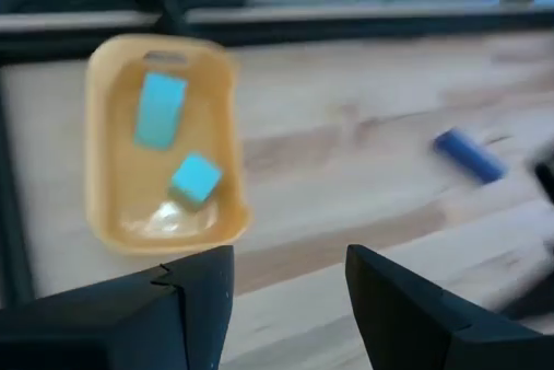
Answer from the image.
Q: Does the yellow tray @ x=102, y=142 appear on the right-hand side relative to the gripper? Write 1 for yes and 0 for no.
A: 0
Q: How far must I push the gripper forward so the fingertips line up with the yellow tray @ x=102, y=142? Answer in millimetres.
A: Approx. 155 mm
